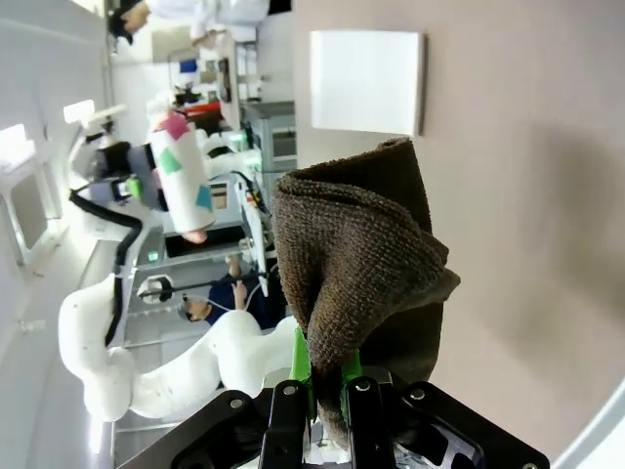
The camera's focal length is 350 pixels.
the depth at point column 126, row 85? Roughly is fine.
about 4.6 m
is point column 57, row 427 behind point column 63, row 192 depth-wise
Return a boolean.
false
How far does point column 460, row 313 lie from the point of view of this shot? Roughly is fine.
about 0.3 m
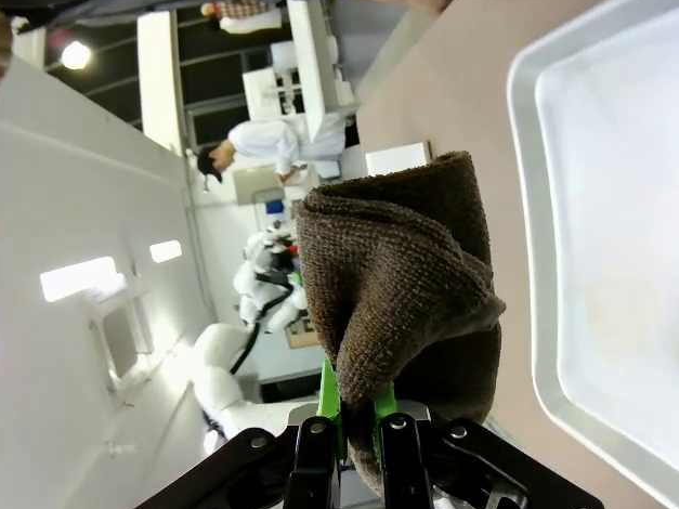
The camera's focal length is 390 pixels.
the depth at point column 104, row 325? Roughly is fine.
about 2.5 m
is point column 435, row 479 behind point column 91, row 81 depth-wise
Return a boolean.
false
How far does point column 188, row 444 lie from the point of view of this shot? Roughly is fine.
about 3.4 m
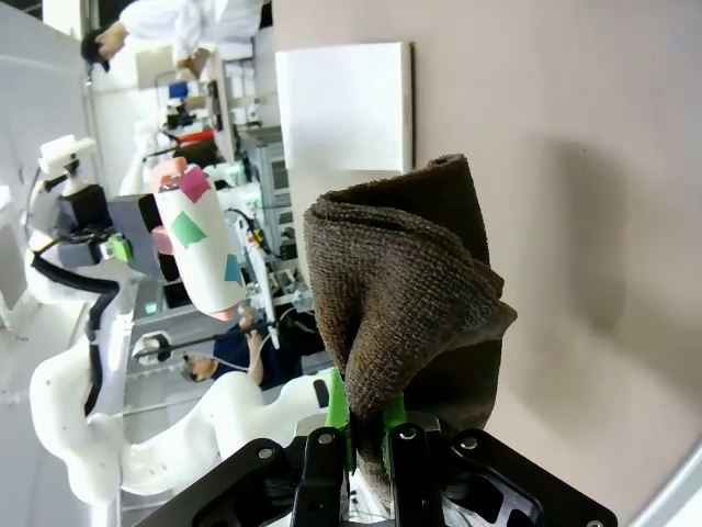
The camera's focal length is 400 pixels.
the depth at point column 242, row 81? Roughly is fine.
about 4.5 m
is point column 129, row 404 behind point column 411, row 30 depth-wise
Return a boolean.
true
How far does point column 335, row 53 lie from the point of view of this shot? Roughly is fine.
about 0.3 m
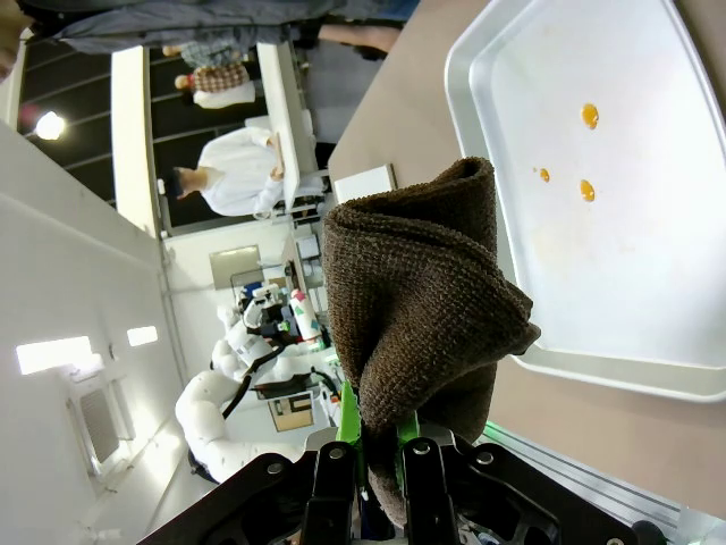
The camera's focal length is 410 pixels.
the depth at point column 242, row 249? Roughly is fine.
about 6.0 m
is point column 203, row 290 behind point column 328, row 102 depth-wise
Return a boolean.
true
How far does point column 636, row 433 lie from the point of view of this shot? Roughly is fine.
about 0.3 m
